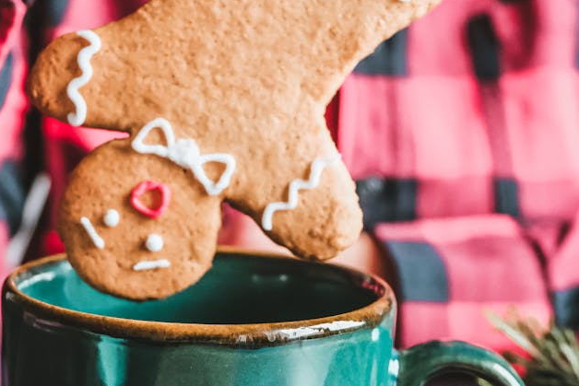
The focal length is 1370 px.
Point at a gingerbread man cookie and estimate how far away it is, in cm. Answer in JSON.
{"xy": [226, 79], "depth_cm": 31.6}
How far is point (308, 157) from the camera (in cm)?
31.7
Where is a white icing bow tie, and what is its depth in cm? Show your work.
Pixel: (185, 155)
Edge pixels: (139, 129), (230, 181)
Apparent span = √((230 - 139)² + (181 - 129)²) = 105 px
Actual span ≈ 2.4 cm
Distance from the camera = focal length × actual span / apparent span = 1370 × 2.4 / 105 = 31.3 cm
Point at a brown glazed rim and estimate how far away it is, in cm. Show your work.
Pixel: (205, 329)
Edge pixels: (3, 296), (388, 310)
Apparent span = √((388 - 3)² + (310 - 296)²) = 385 px
Actual span ≈ 8.1 cm
Distance from the camera = focal length × actual span / apparent span = 1370 × 8.1 / 385 = 28.8 cm
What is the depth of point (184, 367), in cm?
28.3
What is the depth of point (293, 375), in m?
0.29
